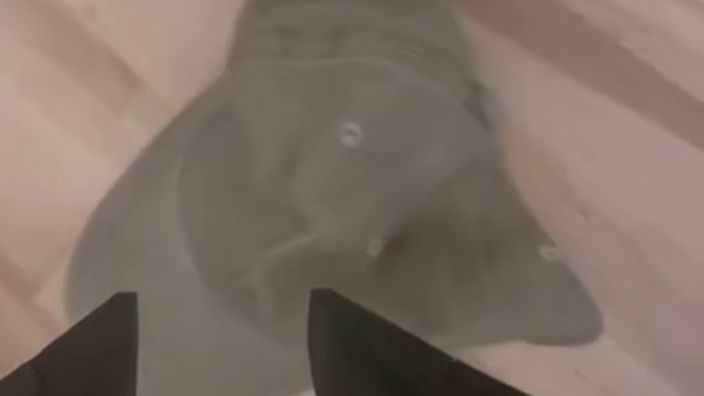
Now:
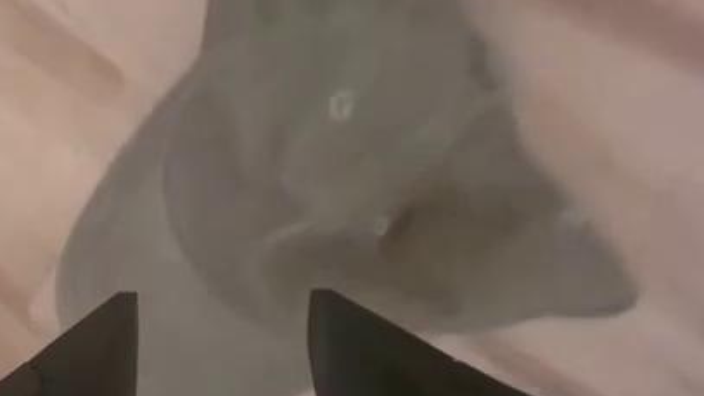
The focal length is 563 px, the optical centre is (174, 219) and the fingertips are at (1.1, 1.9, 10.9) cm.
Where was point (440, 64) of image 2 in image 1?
[442, 105]
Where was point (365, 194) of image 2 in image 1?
[366, 216]
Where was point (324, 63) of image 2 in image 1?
[338, 94]
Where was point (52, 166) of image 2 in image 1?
[69, 164]
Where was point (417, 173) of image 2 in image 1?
[414, 202]
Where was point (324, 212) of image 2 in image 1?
[327, 229]
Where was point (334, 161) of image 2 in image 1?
[340, 184]
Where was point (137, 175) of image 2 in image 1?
[152, 180]
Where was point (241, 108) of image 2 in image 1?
[258, 127]
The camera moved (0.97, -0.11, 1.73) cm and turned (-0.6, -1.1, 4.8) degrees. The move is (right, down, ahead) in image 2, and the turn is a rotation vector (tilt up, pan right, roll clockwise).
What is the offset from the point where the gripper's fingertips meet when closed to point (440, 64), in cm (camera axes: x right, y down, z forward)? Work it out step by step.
In image 1: (442, 105)
Lens distortion: small, but there's too little parallax to triangulate reliably
Estimated depth: about 18.6 cm
Right of the camera = (x - centre x) * depth / focal length = (440 - 174) * 18.6 / 563 = 8.8 cm
Down from the camera = (y - centre y) * depth / focal length = (64 - 219) * 18.6 / 563 = -5.1 cm
From the fingertips = (right, down, depth) - fingertips = (8.8, -5.1, 18.6) - (1.1, 1.9, 10.9) = (7.7, -7.0, 7.7) cm
Would the fingertips close on that exact spot? no
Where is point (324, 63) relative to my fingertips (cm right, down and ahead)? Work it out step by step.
In image 1: (338, 94)
Lens distortion: small
Without the rotation = (338, 94) rotated by (0.6, 1.1, -4.8) degrees = (339, 73)
Parallax in x = 339 - 324 = 15 px
Pixels from centre = 339 - 174 = 165 px
Depth = (focal length * move right - pixels from centre * move ahead) / parallax = (563 * 0.97 - 165 * 1.73) / 15 = (546.11 - 285.45) / 15 = 260.66 / 15 = 17.4 cm
Right of the camera = (x - centre x) * depth / focal length = (324 - 174) * 17.4 / 563 = 4.6 cm
Down from the camera = (y - centre y) * depth / focal length = (63 - 219) * 17.4 / 563 = -4.8 cm
From the fingertips = (right, down, depth) - fingertips = (4.6, -4.8, 17.4) - (1.1, 1.9, 10.9) = (3.5, -6.7, 6.5) cm
Would the fingertips close on that exact spot? no
